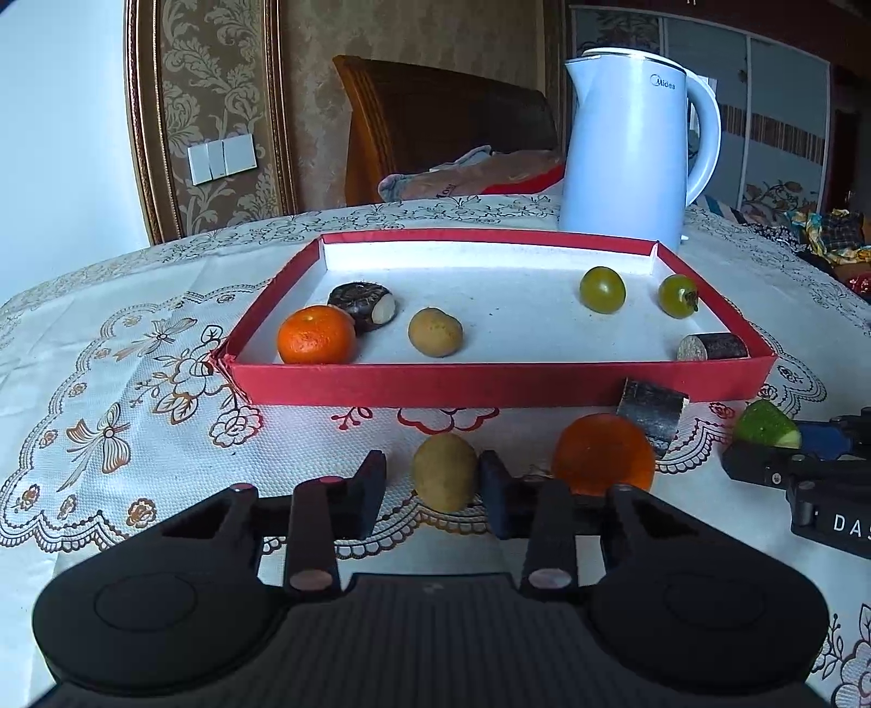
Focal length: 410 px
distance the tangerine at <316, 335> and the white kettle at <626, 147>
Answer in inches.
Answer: ~14 in.
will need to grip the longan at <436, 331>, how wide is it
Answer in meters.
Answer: ~0.03 m.
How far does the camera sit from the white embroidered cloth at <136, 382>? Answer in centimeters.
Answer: ~23 cm.
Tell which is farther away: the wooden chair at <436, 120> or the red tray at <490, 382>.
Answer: The wooden chair.
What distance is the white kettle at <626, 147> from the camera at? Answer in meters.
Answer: ~0.33 m.
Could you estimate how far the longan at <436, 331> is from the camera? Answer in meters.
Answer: ~0.23 m.
